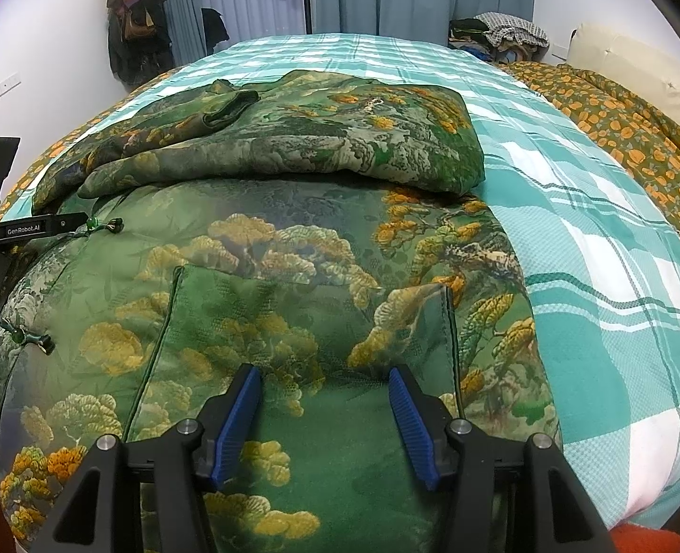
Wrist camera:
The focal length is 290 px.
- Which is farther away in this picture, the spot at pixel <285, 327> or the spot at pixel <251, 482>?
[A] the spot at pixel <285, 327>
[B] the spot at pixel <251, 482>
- A
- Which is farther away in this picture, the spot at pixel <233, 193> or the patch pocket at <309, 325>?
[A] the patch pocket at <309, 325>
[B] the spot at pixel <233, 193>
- B
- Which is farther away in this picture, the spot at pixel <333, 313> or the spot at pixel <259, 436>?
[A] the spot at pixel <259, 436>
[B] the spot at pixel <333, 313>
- B
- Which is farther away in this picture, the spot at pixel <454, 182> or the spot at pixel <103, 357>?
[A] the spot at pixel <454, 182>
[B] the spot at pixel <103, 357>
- A
